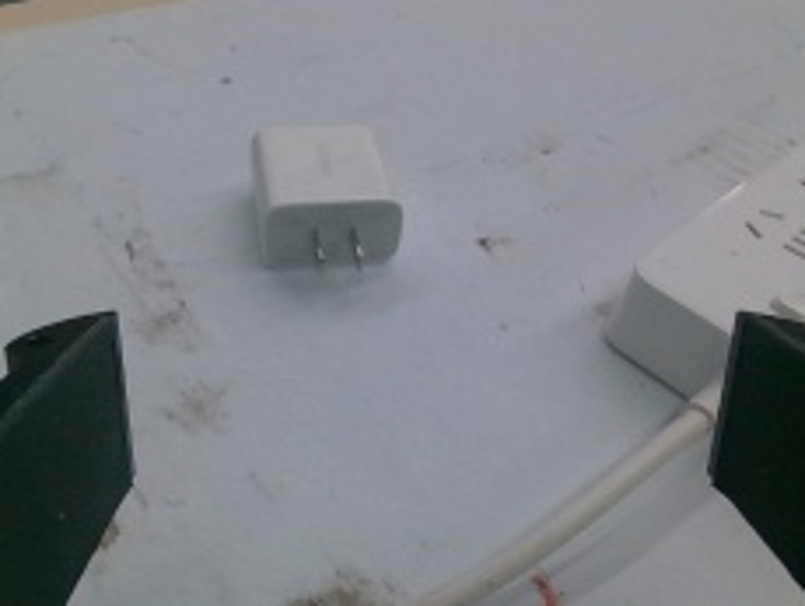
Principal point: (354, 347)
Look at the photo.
How many cm is the small white charger from the camera along each axis? The axes are x right, y down, z forward; give signed x, y, z.

-0.8, -4.3, 24.9

